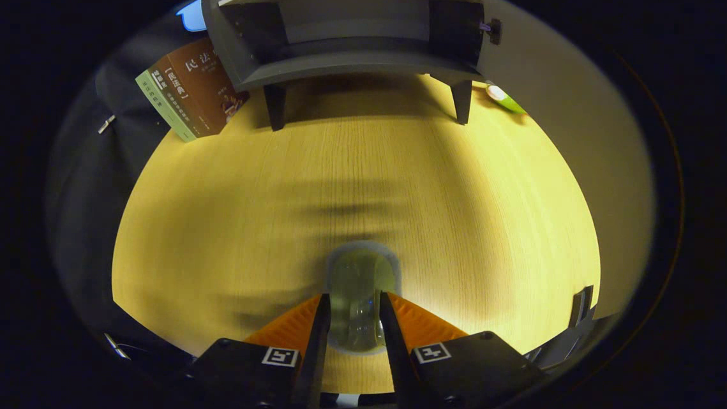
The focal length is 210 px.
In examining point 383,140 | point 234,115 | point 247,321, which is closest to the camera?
point 247,321

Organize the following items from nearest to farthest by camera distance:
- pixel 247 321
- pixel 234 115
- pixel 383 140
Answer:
1. pixel 247 321
2. pixel 383 140
3. pixel 234 115

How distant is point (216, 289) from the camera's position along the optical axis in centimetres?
19.2

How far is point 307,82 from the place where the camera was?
38.3 centimetres

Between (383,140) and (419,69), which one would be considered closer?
(419,69)

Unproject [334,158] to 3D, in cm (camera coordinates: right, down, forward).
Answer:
(-3.7, -6.9, 26.5)

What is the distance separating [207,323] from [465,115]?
1.693 feet

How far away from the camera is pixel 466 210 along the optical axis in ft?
0.717

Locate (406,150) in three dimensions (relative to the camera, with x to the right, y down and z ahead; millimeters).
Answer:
(57, -81, 263)

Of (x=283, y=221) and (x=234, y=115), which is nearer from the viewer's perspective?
(x=283, y=221)

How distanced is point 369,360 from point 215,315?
0.194 m

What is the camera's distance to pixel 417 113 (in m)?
0.301

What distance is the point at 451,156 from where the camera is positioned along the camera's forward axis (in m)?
0.256

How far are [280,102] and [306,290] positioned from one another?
0.321 meters

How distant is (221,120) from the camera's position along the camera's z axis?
0.326 m

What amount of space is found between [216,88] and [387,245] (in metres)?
0.450

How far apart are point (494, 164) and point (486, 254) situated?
0.474 feet

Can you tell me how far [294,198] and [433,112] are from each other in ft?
0.875

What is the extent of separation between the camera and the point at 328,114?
0.312m

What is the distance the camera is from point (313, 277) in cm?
19.7

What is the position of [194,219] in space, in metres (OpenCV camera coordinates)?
(-0.254, 0.023, 0.241)

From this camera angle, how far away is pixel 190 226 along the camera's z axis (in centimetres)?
23.6

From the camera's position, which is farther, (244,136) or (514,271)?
(244,136)
